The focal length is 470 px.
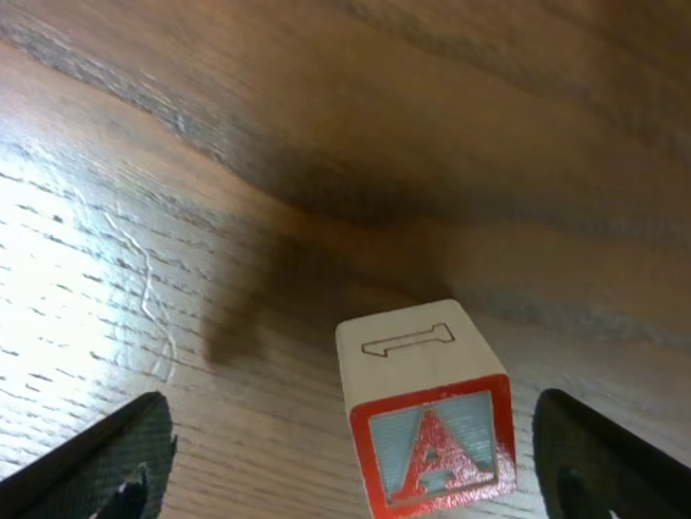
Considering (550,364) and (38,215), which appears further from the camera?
(550,364)

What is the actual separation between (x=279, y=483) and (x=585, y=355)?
87 mm

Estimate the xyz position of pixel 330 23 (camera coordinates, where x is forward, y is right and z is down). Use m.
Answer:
(0.087, -0.003, -0.044)

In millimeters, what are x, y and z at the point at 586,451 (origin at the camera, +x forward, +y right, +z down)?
(73, 38, 30)

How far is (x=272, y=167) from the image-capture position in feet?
0.314

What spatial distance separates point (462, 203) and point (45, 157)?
0.281 feet

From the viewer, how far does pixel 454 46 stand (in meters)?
0.091

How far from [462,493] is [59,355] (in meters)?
0.093

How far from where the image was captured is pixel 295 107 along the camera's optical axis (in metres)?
0.092

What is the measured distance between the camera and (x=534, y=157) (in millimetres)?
100

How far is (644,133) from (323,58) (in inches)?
2.81

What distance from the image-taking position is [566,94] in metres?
0.096

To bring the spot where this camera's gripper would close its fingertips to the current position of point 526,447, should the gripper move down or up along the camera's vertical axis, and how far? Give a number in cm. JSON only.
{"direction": "down", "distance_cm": 1.8}

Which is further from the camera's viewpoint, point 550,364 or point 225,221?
point 550,364

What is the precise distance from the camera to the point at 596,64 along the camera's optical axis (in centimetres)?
9.5

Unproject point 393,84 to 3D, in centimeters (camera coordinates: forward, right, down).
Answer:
(9.2, 1.0, -3.5)

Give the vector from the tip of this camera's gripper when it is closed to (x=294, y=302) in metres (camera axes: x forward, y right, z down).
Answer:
(0.012, -0.011, -0.025)

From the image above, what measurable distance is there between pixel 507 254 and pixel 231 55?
0.073 m

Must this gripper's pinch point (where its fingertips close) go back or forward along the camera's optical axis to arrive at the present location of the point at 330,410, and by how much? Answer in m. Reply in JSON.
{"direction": "forward", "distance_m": 0.023}

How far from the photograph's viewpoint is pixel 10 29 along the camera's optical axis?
8.2 centimetres

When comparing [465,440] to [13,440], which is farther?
[13,440]

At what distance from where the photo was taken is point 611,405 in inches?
4.98

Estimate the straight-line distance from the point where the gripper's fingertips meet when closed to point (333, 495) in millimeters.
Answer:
45

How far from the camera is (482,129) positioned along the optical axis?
0.097 meters

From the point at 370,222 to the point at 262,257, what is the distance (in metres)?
0.025
